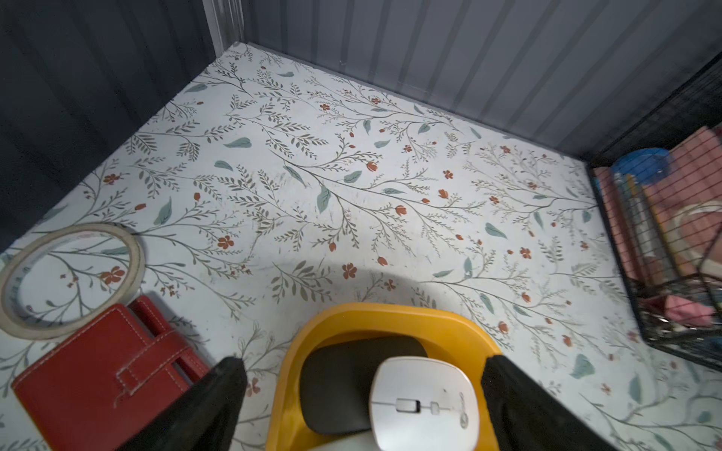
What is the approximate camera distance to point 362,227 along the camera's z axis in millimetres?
296

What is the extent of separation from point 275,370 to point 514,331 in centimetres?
24.1

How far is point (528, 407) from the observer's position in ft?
0.23

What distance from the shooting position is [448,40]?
0.41 meters

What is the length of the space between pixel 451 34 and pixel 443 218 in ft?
0.94

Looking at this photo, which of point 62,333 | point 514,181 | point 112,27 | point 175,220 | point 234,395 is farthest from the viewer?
point 514,181

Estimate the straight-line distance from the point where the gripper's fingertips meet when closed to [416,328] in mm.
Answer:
126

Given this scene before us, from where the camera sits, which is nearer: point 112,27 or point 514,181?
point 112,27

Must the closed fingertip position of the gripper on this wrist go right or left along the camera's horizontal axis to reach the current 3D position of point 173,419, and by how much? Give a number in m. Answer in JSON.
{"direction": "left", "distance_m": 0.048}

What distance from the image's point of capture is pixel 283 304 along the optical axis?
0.772ft

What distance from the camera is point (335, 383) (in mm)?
195

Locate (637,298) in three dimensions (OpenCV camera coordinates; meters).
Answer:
(0.347, 0.086, 0.315)

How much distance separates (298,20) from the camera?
434mm

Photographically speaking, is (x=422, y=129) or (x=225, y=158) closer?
(x=225, y=158)

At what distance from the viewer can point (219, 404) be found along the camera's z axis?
0.262 feet

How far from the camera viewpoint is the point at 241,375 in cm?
9.6

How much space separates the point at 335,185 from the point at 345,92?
192 millimetres

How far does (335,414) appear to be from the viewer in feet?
0.61

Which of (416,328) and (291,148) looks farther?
(291,148)

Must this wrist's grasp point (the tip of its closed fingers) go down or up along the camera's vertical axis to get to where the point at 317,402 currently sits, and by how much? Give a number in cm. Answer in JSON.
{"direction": "down", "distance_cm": 7.4}

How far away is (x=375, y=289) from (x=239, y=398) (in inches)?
7.02

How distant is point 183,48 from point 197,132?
0.567 feet

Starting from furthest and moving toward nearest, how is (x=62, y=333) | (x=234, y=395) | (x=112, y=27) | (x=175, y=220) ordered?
(x=112, y=27) > (x=175, y=220) > (x=62, y=333) > (x=234, y=395)

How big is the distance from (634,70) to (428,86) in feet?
1.00

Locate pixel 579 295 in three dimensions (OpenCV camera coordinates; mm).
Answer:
(271, 81, 312)

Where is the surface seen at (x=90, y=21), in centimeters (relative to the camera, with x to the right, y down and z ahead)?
(-28.6, -20.2, 26.7)

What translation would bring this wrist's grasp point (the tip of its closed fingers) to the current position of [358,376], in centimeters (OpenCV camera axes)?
(-0.1, 6.0, 10.2)
